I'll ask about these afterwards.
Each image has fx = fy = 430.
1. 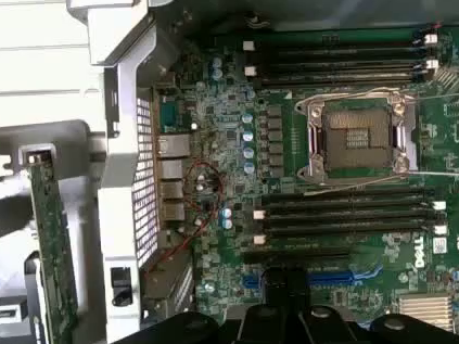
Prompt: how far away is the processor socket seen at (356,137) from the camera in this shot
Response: 0.351 m.

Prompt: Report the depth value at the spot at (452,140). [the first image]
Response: 0.349 m.

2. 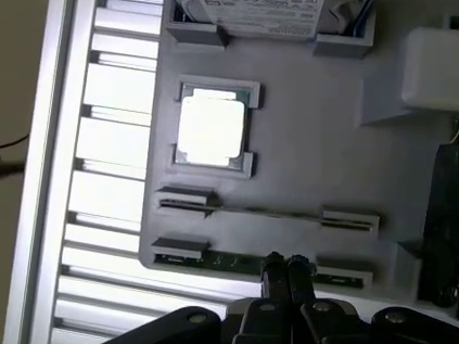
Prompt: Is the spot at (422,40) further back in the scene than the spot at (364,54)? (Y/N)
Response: N.

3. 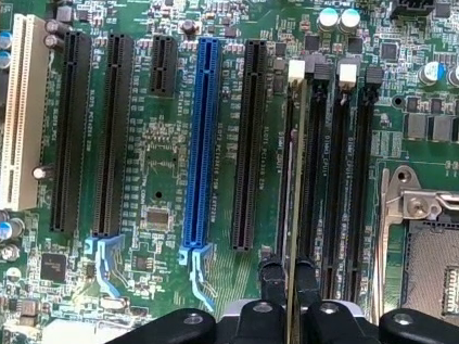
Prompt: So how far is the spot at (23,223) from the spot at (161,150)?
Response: 0.074 m.

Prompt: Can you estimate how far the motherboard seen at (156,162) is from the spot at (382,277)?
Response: 0.111 m.

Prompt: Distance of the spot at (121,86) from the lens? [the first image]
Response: 0.224 m.

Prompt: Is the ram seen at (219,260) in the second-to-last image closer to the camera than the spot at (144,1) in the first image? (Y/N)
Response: N.

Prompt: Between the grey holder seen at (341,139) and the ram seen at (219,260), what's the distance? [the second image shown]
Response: 0.115 m.

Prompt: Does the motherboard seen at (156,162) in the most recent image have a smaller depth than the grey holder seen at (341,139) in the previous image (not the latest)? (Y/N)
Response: Y.

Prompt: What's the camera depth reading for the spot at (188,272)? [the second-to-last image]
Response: 0.290 m.

